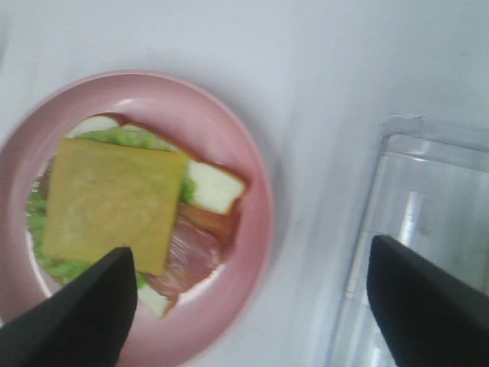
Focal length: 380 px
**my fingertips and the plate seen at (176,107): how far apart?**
0.180 m

